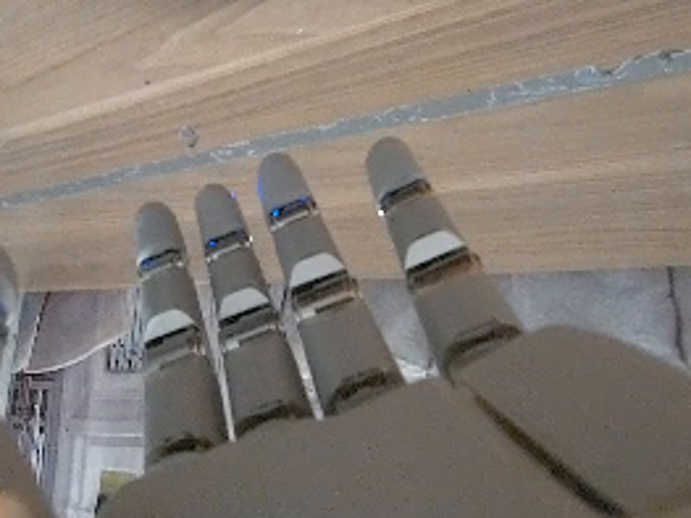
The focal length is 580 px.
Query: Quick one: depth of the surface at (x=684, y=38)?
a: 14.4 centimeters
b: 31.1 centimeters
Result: b
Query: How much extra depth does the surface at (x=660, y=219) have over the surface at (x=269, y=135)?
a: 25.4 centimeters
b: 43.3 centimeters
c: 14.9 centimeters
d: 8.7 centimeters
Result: d
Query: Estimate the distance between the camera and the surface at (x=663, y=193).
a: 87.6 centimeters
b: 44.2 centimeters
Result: b
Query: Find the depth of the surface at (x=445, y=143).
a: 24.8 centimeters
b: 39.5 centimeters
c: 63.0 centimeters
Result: b
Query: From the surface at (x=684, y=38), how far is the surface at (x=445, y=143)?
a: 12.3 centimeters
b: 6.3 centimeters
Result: a
